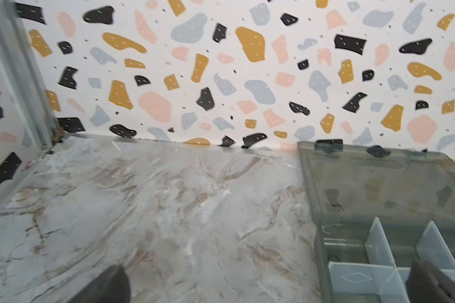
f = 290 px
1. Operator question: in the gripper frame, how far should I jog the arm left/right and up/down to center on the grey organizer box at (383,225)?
5.8 inches to the right, then 7.8 inches down.
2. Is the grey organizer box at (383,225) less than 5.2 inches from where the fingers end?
No.
